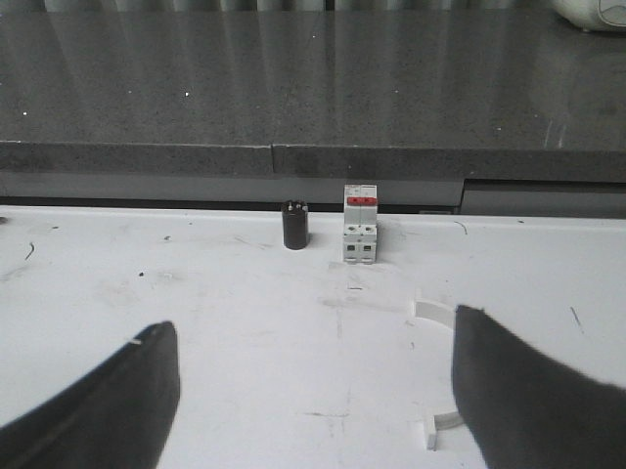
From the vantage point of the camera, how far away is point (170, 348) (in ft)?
0.356

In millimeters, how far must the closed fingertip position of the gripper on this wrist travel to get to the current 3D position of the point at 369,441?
290

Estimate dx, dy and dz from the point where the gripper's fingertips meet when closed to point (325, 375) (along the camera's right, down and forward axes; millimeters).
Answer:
(10, 100, 300)

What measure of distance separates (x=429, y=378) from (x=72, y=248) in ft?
1.381

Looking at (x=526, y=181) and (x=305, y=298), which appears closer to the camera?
(x=305, y=298)

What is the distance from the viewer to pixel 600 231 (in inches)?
22.17

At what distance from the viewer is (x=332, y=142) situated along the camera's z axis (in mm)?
555

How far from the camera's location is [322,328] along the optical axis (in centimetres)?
45.9

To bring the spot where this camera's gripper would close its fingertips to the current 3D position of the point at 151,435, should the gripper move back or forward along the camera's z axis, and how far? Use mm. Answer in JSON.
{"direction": "back", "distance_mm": 19}

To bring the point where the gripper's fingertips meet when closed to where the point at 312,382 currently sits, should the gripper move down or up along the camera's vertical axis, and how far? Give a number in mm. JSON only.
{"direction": "down", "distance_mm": 104}

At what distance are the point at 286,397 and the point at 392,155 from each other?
287mm

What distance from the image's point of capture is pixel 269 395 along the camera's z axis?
40.3 centimetres

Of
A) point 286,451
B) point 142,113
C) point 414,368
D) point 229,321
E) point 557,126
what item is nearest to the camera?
point 286,451

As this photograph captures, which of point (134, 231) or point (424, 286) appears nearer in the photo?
point (424, 286)

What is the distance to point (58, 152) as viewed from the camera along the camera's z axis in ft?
1.915

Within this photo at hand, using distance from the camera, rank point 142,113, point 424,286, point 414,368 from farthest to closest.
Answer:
point 142,113 > point 424,286 > point 414,368

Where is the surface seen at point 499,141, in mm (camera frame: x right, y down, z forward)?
(212, -92, 543)

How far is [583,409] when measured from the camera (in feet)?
0.240

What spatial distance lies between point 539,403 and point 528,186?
0.546 m

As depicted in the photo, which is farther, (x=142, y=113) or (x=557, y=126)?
(x=142, y=113)

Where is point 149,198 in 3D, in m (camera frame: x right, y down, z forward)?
(-0.209, -0.032, 0.628)

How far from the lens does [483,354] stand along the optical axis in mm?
99

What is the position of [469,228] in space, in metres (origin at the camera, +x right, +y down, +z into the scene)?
(0.190, 0.006, 0.574)

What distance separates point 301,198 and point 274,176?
4.9 cm

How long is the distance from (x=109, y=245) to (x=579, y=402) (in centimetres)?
56.6

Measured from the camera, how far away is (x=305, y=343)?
445mm

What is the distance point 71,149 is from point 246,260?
252 mm
